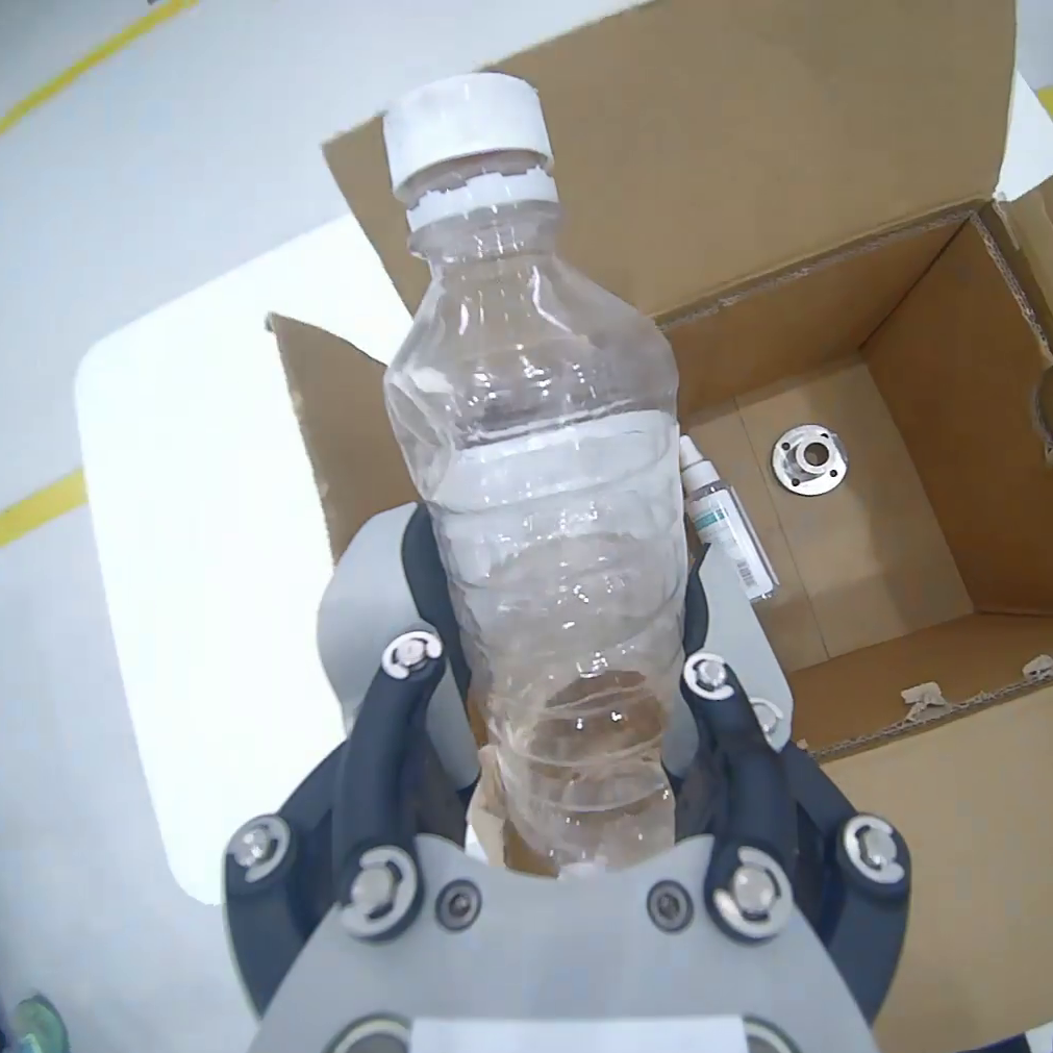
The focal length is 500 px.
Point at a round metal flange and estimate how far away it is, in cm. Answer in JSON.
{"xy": [808, 462], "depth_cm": 39.1}
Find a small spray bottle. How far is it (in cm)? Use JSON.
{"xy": [725, 522], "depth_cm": 38.2}
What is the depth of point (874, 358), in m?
0.383
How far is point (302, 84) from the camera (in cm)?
125.1
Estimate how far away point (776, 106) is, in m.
0.203
